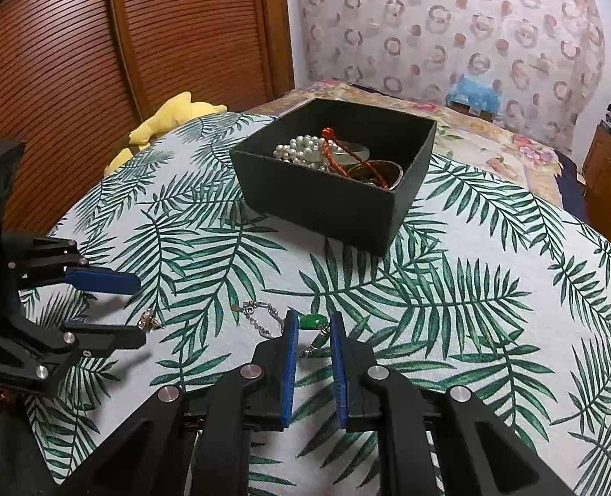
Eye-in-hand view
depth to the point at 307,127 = 25.3 centimeters
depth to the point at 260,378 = 7.6 centimeters
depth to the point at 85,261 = 14.7 centimeters
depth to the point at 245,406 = 6.6 centimeters
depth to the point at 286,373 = 8.2 centimeters
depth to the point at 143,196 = 27.1 centimeters
